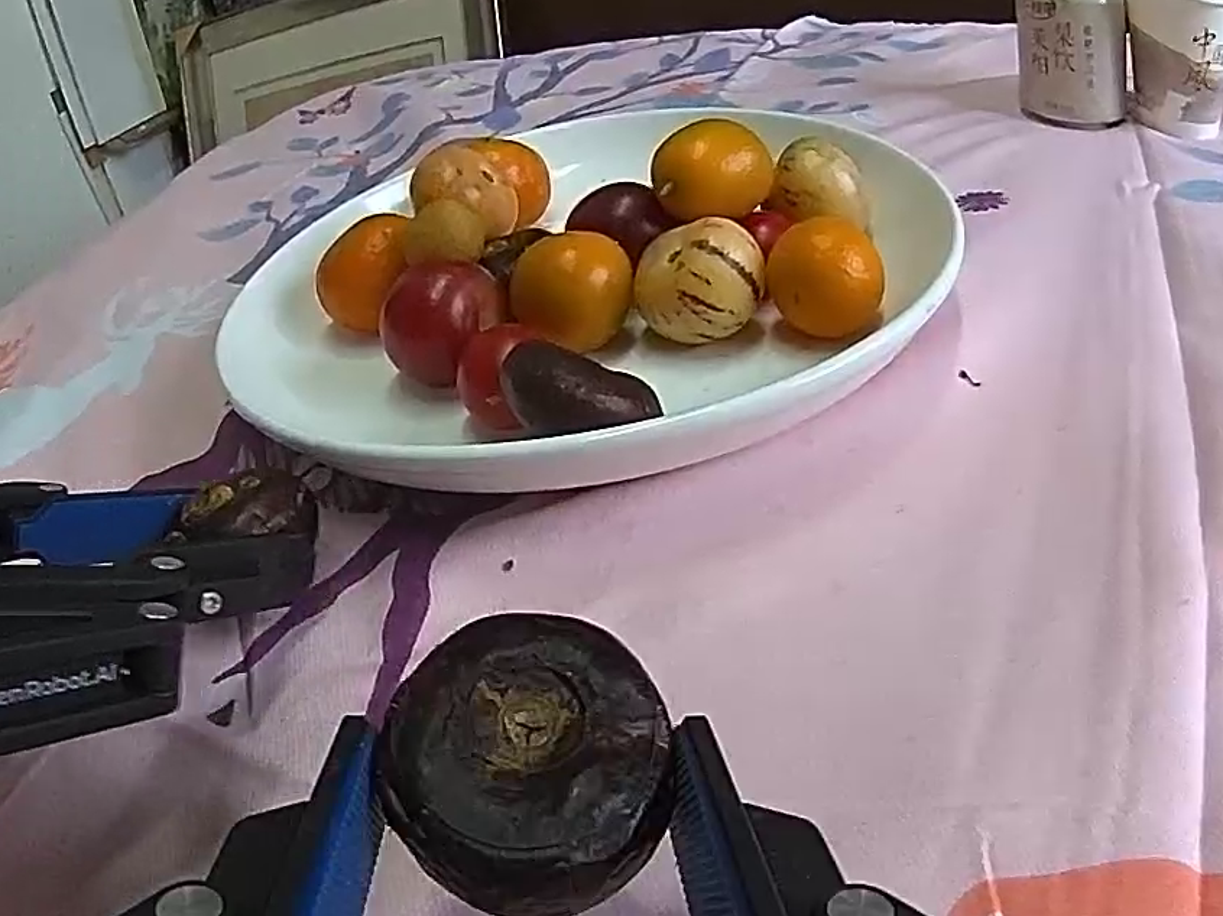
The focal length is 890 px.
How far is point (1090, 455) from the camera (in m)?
0.202
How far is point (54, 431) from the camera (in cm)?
34.8
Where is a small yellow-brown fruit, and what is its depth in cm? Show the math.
Pixel: (696, 278)
Opposite edges: (635, 280), (762, 280)
Size in pixels = 762 - 635 = 127 px
Real size ≈ 3.8 cm
Distance = focal length × real size / size in pixels = 890 × 3.8 / 127 = 26.6 cm
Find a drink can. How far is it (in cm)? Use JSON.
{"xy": [1066, 5], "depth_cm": 34.4}
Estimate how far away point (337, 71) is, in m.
1.308
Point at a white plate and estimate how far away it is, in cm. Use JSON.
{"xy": [310, 383], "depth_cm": 30.0}
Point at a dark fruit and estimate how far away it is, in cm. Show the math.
Pixel: (519, 767)
Opposite edges: (425, 870), (635, 659)
Size in pixels = √((635 - 425)² + (870 - 659)²) = 298 px
Real size ≈ 4.1 cm
Distance = focal length × real size / size in pixels = 890 × 4.1 / 298 = 12.2 cm
